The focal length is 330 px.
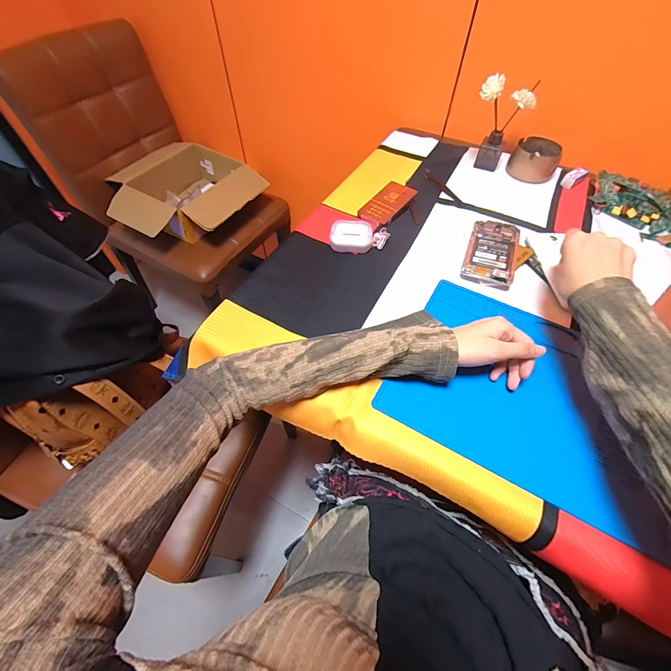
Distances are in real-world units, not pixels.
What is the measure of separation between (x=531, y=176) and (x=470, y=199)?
14.3 cm

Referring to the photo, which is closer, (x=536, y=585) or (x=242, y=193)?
(x=536, y=585)

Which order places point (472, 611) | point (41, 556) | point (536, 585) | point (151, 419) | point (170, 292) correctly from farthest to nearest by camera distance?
1. point (170, 292)
2. point (536, 585)
3. point (472, 611)
4. point (151, 419)
5. point (41, 556)

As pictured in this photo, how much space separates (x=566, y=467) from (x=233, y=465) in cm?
53.6

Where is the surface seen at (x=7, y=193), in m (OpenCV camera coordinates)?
(-0.553, -0.239, 0.550)

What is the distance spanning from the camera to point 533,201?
0.61 m

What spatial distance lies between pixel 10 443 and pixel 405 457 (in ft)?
2.33

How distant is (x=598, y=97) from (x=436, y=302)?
56.3 cm

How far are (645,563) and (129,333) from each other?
2.236 feet

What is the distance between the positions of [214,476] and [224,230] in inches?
27.87

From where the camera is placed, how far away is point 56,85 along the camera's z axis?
0.83 meters

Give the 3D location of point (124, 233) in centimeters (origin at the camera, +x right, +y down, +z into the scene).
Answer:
(-65.9, -31.8, 102.1)

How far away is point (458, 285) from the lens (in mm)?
480

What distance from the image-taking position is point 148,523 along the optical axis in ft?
0.71

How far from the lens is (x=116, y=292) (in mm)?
478

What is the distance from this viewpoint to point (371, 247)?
51.6 centimetres

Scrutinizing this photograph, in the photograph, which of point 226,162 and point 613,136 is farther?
point 226,162

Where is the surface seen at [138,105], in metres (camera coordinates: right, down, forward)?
(-0.607, -0.706, 1.004)

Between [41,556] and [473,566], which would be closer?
[41,556]

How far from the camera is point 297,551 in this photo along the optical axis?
1.354 feet

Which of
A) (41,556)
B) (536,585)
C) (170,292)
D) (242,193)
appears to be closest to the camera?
(41,556)

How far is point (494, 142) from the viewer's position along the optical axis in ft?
2.09

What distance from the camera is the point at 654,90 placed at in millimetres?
578
